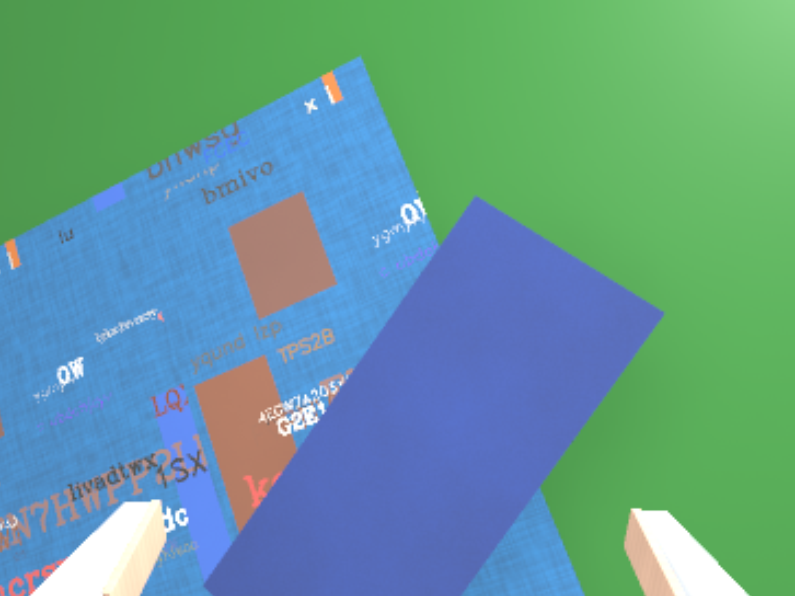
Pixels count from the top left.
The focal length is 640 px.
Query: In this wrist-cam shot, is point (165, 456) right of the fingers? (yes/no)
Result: no
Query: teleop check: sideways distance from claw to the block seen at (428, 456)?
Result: 0.8 cm right
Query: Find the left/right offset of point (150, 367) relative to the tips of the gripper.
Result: 10.6 cm left
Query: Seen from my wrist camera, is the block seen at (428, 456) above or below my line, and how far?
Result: 0.8 cm up
